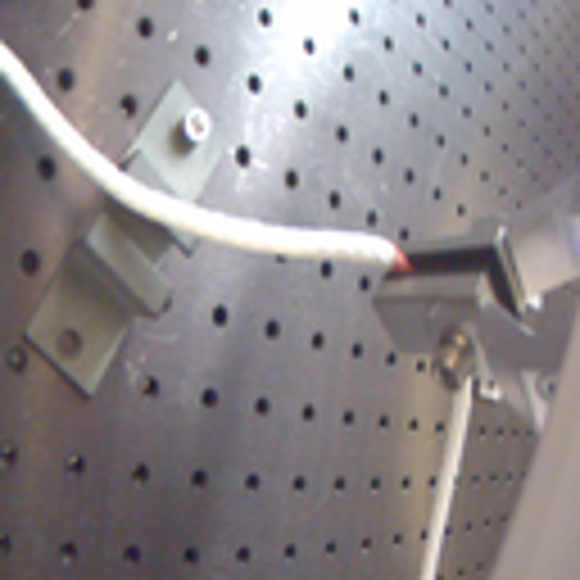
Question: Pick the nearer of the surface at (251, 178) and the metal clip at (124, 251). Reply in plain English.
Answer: For the surface at (251, 178) versus the metal clip at (124, 251), closer to the camera is the metal clip at (124, 251).

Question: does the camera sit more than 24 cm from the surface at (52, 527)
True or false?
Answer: False.

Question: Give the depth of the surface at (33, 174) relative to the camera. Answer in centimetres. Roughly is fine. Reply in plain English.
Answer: The distance from the camera to the surface at (33, 174) is 14 cm.

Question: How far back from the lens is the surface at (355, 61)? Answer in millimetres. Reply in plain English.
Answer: The distance between the lens and the surface at (355, 61) is 224 mm.

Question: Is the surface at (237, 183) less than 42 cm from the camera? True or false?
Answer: True.

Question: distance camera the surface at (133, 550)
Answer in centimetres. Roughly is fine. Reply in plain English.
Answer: From the viewpoint of this photo, the surface at (133, 550) is 17 cm away.

